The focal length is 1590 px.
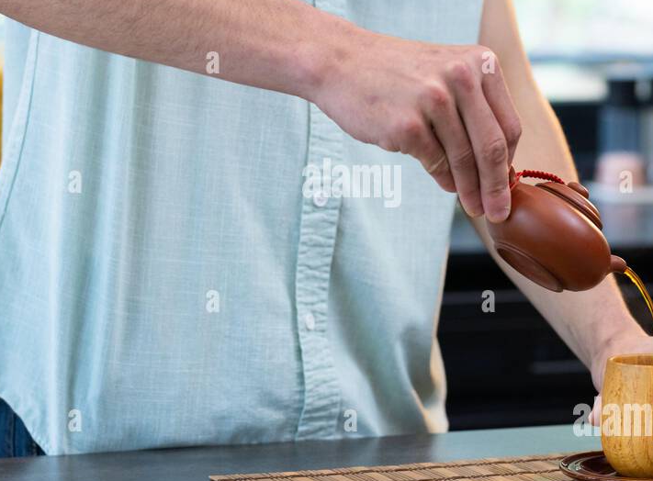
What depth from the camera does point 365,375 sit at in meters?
1.49

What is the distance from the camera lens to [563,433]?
4.73ft

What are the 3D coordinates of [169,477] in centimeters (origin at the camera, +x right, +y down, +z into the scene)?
(-12, 19, 124)

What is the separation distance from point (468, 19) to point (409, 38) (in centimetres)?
7

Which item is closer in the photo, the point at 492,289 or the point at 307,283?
the point at 307,283

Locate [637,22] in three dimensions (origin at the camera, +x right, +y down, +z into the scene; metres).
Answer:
(0.62, -0.44, 3.15)

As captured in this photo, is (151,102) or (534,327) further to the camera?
(534,327)

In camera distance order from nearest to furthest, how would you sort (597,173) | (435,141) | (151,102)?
(435,141)
(151,102)
(597,173)

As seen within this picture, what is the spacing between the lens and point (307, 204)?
143cm

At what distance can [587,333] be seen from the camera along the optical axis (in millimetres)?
1455

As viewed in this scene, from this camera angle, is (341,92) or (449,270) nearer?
(341,92)

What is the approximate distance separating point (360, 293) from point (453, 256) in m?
0.84

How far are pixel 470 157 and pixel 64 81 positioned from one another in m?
0.43

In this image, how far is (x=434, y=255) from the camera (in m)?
1.53

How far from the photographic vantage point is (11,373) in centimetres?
142

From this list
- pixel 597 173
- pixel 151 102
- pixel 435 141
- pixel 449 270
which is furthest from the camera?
pixel 597 173

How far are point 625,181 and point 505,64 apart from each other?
1.31 metres

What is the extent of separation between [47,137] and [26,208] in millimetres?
68

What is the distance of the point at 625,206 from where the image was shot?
2.80 m

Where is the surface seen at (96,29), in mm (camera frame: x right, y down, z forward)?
(-169, -155, 1168)

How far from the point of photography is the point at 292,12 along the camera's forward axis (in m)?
1.15

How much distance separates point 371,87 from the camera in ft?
3.62

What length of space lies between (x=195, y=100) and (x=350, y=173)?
0.16 metres
